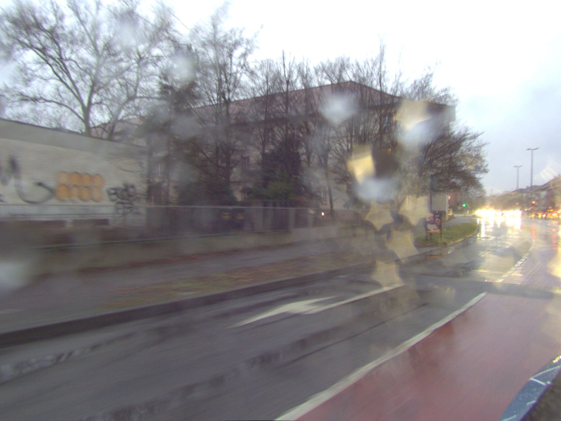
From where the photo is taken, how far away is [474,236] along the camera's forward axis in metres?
20.0

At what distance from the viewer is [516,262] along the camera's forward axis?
398 inches

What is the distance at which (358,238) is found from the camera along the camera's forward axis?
1568 centimetres

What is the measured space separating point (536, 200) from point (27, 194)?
8925cm

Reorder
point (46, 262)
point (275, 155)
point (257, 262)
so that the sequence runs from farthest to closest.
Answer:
point (275, 155), point (257, 262), point (46, 262)

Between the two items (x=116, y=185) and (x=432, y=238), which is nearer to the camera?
(x=432, y=238)

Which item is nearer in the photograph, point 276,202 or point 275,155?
point 276,202

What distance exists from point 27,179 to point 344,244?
1510 centimetres

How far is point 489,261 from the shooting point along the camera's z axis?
1026 cm

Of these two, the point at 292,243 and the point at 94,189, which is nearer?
the point at 292,243

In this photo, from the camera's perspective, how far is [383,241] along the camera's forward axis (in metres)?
15.1

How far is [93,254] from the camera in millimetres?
7169

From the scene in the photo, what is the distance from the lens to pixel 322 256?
32.4 ft

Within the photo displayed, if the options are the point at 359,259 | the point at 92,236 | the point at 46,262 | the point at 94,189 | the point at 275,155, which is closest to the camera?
the point at 46,262

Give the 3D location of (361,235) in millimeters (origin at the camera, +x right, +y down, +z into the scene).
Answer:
(3983, 1180, 17539)

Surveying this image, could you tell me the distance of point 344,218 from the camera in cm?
1669

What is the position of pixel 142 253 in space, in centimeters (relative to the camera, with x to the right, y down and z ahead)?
(-327, 98, 808)

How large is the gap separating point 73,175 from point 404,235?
1783 cm

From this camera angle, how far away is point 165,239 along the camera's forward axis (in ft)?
33.8

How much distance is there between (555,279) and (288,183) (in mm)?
15154

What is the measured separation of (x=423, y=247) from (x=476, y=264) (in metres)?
4.05

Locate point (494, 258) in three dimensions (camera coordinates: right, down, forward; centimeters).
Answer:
(643, 139, 1090)

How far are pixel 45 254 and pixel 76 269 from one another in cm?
64
